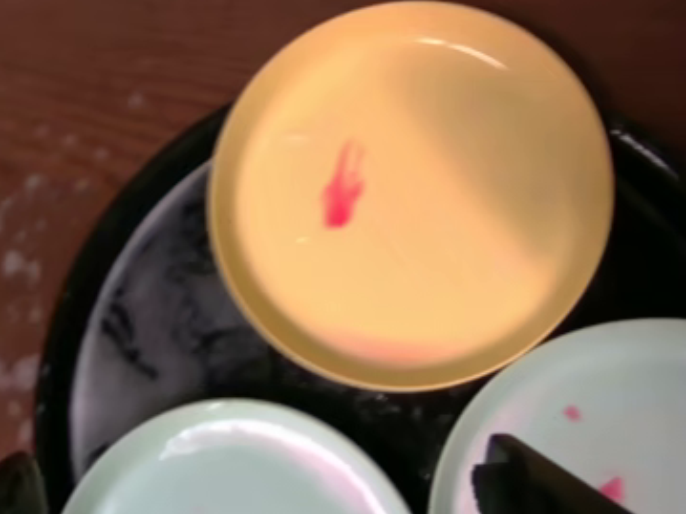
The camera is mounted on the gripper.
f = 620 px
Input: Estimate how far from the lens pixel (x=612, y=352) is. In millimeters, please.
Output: 285 millimeters
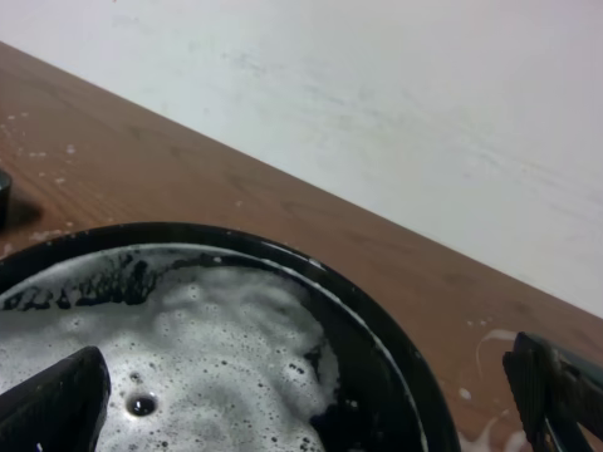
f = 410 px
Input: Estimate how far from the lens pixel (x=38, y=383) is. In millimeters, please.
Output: 74 millimeters
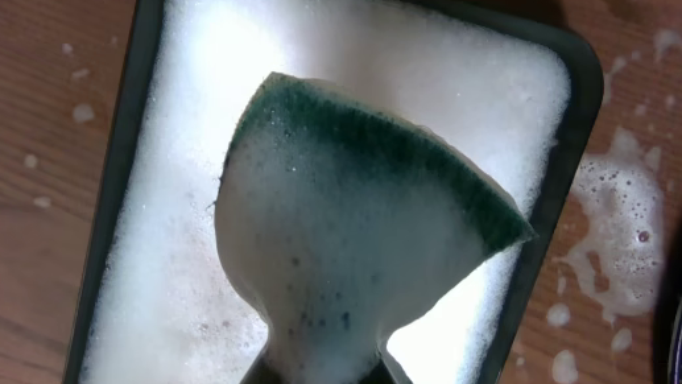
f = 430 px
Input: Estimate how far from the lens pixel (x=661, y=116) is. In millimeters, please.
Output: 218 millimeters
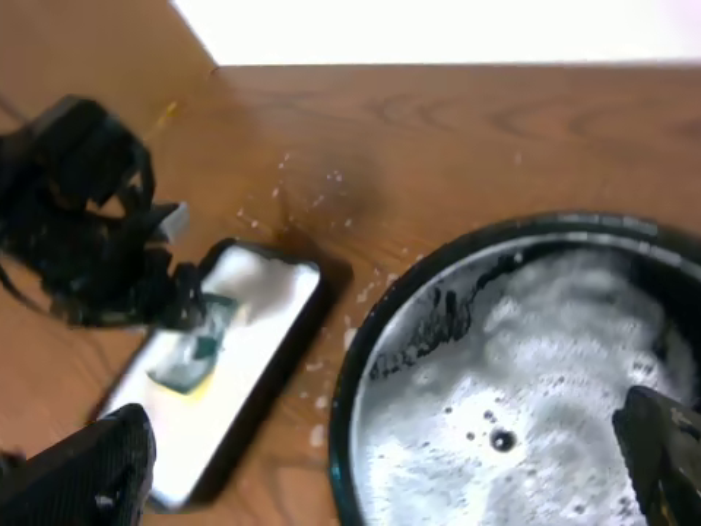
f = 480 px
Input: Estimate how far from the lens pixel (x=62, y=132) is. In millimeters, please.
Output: 337 millimeters
